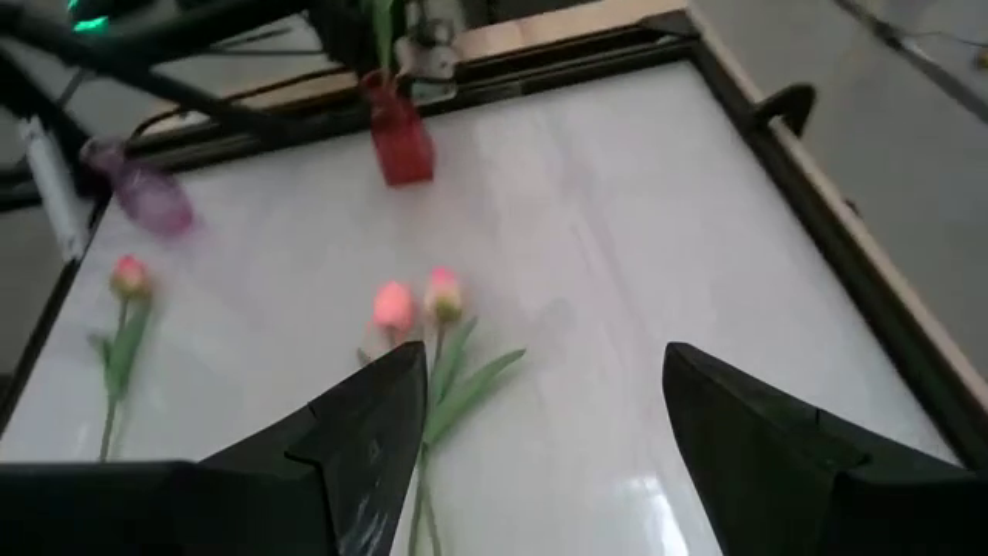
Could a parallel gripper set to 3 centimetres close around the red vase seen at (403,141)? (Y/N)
N
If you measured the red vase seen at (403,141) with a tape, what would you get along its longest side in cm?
~11.0 centimetres
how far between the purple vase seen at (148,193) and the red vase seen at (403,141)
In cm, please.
~27.0 centimetres
